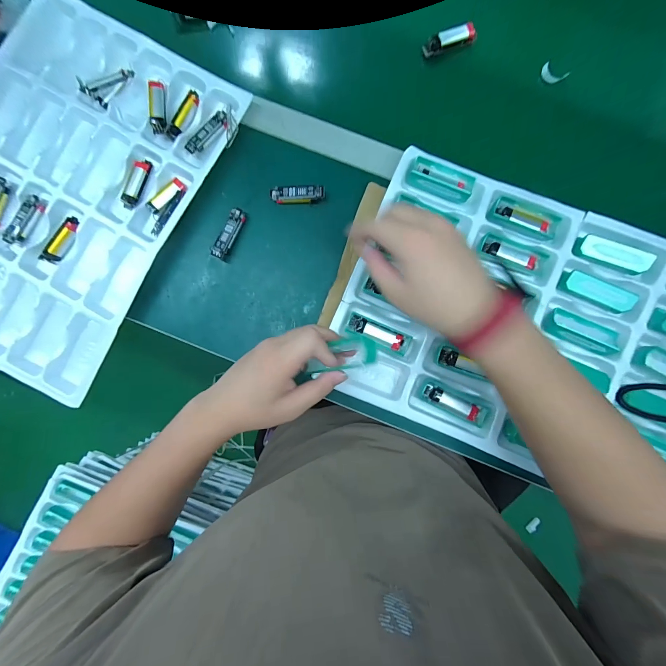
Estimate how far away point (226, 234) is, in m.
0.390
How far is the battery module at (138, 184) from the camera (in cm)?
40.3
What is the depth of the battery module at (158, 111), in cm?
39.3
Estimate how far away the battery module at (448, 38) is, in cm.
40.5
